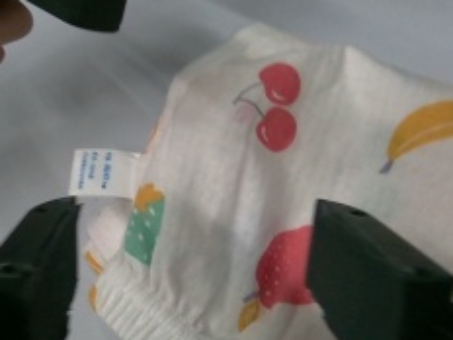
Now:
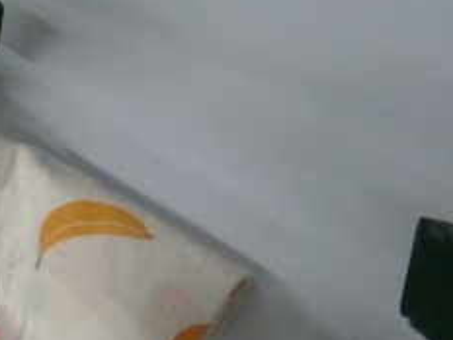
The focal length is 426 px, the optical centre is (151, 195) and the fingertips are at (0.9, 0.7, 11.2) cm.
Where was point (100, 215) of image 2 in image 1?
out of view
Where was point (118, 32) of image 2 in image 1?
out of view
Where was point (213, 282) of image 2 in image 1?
out of view
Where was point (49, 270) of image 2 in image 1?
[412, 173]
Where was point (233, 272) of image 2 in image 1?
out of view
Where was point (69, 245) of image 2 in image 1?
[448, 145]
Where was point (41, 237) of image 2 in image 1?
[396, 139]
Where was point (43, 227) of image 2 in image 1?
[400, 128]
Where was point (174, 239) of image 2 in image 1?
out of view
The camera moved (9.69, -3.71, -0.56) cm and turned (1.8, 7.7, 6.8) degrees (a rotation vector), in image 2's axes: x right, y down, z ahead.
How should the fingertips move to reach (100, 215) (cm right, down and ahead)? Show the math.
Match in image 1: out of view, so can't triangulate
Estimated depth ≈ 14.4 cm
Right of the camera = (x - centre x) · depth / focal length = (100 - 151) · 14.4 / 426 = -1.7 cm
Down from the camera = (y - centre y) · depth / focal length = (215 - 195) · 14.4 / 426 = 0.7 cm
From the fingertips = (right, down, depth) - fingertips = (-1.7, 0.7, 14.4) - (0.9, 0.7, 11.2) = (-2.6, 0.0, 3.2) cm
Would closing now pinch that exact spot? no
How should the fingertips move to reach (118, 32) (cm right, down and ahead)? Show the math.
Match in image 1: out of view, so can't triangulate
Estimated depth ≈ 22.3 cm
Right of the camera = (x - centre x) · depth / focal length = (118 - 151) · 22.3 / 426 = -1.7 cm
Down from the camera = (y - centre y) · depth / focal length = (32 - 195) · 22.3 / 426 = -8.5 cm
From the fingertips = (right, down, depth) - fingertips = (-1.7, -8.5, 22.3) - (0.9, 0.7, 11.2) = (-2.6, -9.2, 11.1) cm
Would closing now pinch that exact spot? no
